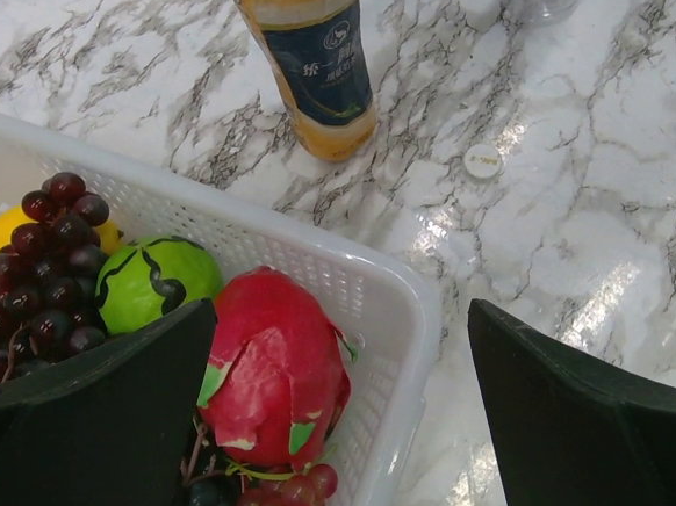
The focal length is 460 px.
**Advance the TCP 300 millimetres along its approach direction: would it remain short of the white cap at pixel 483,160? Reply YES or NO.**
NO.

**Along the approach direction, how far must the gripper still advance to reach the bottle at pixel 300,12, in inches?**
I'd say 5.6 inches.

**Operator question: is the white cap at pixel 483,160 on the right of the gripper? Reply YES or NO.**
YES.

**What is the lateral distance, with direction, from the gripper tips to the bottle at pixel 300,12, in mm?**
Maybe 21 millimetres to the left.

